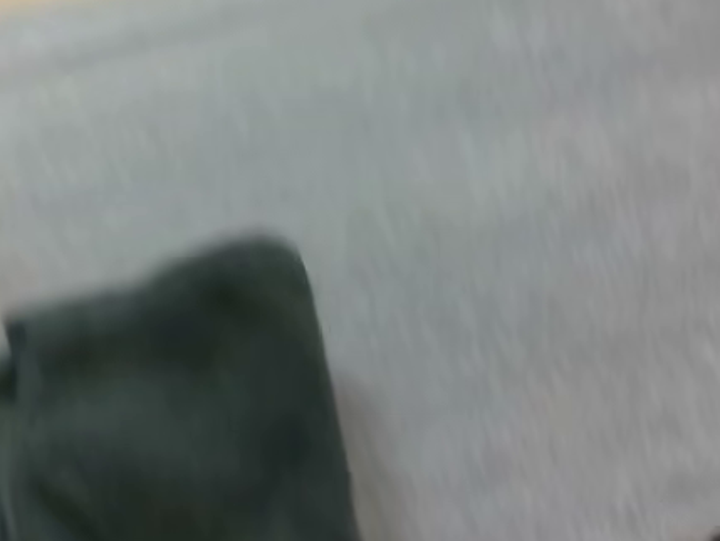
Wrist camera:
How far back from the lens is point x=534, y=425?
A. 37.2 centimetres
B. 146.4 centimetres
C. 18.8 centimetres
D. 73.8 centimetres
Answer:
A
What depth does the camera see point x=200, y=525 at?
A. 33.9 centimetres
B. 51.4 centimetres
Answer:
A
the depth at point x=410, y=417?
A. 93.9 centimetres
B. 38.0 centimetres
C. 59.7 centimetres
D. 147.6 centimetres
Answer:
B
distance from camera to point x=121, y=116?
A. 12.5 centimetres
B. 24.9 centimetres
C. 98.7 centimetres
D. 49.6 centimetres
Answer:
D
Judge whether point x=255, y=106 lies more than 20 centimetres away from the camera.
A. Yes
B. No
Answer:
A
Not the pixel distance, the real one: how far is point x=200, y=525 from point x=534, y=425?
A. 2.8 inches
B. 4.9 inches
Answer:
B
